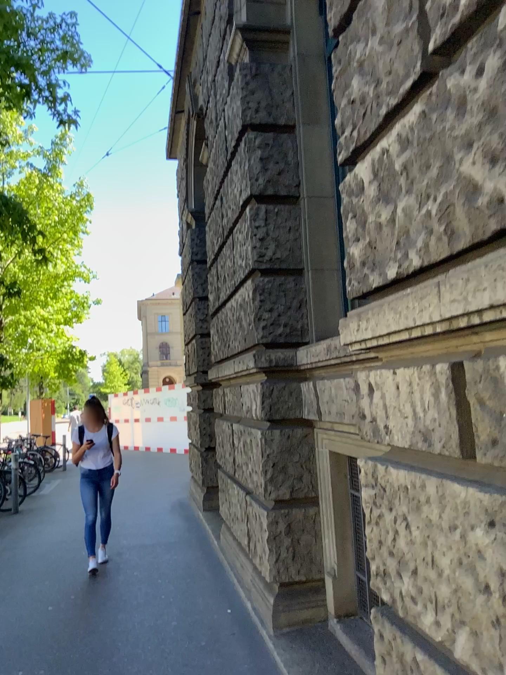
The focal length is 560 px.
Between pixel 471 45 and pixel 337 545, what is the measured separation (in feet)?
9.69

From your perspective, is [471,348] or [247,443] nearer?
[471,348]

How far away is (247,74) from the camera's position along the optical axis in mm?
4020

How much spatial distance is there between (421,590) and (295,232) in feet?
8.84

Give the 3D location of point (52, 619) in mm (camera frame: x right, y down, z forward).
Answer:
(-1460, 2059, 4047)

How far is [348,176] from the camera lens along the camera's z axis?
2.03 meters

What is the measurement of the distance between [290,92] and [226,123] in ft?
2.28

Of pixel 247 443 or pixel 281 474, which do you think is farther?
pixel 247 443

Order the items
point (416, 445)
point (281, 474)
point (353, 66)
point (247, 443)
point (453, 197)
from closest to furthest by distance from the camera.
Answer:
point (453, 197)
point (416, 445)
point (353, 66)
point (281, 474)
point (247, 443)

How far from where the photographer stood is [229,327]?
4.72 m

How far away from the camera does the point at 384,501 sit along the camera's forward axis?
5.85 ft

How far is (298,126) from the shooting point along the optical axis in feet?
12.8

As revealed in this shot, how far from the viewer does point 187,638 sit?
3.60 metres

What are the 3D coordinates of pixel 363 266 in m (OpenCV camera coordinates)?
(0.37, -0.24, 1.90)

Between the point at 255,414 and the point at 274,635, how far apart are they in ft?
4.46

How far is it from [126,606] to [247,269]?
106 inches

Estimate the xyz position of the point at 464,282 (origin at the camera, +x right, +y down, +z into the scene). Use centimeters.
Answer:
(48, -12, 128)

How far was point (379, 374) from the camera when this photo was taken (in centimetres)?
183

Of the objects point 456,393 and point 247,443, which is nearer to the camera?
point 456,393

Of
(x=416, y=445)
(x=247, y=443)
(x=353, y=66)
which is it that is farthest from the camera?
(x=247, y=443)

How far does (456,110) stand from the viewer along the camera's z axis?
1.33 meters

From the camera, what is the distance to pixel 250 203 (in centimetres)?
388

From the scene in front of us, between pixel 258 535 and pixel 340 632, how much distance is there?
0.82m
